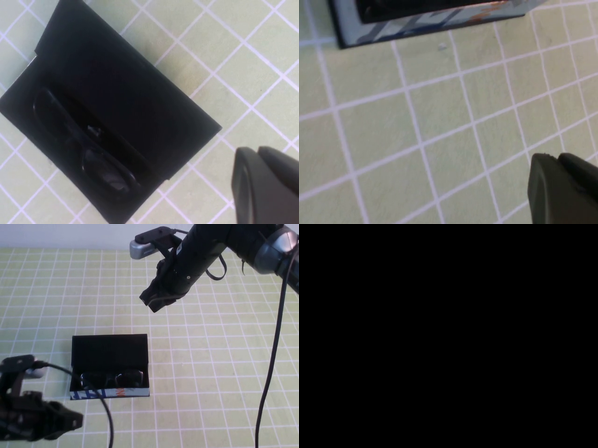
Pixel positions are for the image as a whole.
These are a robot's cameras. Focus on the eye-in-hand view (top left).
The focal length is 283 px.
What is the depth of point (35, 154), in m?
0.297
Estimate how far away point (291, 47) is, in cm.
28.8
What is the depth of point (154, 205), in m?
0.298
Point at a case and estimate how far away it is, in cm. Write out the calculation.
Location: (125, 83)
Endpoints: (52, 161), (145, 59)
Apparent size = √((145 − 52)² + (161 − 59)²) = 138 px
True size ≈ 12.8 cm
Depth = focal length × true size / apparent size = 283 × 12.8 / 138 = 26.2 cm
